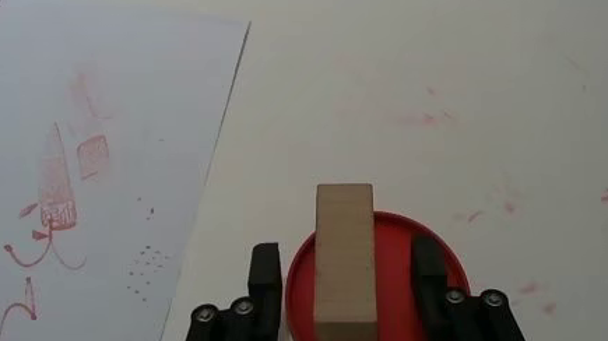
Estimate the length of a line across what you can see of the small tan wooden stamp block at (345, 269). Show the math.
Actual span ≈ 1.7 cm
Opposite edges: (315, 269), (375, 269)
Span in pixels = 375 − 315 = 60 px
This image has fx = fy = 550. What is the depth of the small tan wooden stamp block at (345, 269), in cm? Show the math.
Depth = focal length × actual span ÷ span in pixels = 550 × 1.7 ÷ 60 = 15.6 cm
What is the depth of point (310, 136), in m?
0.245
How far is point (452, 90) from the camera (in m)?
0.261
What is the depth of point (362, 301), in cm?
15.2
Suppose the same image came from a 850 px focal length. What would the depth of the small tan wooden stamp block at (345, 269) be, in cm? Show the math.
Depth = focal length × actual span ÷ span in pixels = 850 × 1.7 ÷ 60 = 24.1 cm
